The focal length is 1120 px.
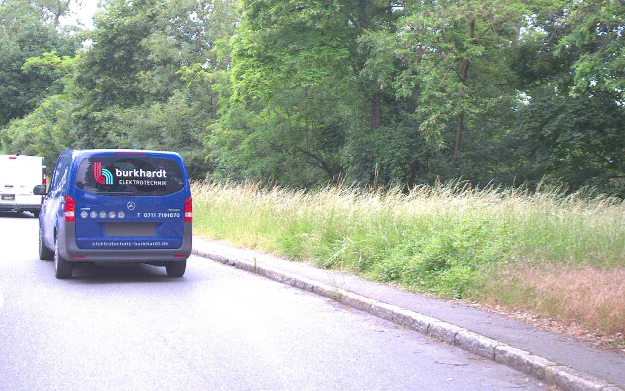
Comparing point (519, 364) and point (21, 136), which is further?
point (21, 136)

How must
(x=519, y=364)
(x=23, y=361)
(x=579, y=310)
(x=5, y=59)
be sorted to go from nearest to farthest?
(x=519, y=364)
(x=23, y=361)
(x=579, y=310)
(x=5, y=59)

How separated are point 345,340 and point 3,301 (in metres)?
5.07

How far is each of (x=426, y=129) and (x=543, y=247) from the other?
17.4 metres

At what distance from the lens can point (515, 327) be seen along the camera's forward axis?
36.0 feet

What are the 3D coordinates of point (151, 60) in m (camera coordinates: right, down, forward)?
(-6.49, -5.34, 45.65)

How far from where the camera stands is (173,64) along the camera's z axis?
48438 millimetres

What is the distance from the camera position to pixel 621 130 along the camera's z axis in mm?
27876

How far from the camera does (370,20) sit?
3152cm

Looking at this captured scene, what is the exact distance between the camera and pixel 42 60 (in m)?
64.9

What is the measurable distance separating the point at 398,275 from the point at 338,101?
21.9 meters

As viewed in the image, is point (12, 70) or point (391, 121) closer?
point (391, 121)

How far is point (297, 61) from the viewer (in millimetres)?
30921

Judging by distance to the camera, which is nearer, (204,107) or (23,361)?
(23,361)

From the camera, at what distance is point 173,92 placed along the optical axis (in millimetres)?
44247

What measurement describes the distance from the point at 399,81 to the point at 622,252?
63.2ft

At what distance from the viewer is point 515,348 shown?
9.40 m

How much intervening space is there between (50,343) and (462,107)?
2333 centimetres

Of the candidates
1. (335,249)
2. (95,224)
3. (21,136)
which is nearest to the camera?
(95,224)

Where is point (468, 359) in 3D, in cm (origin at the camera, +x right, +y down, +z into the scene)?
(135, 143, 955)

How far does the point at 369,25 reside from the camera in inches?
1238

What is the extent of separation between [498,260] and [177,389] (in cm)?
623

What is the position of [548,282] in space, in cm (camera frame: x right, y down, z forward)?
(257, 97, 1209)
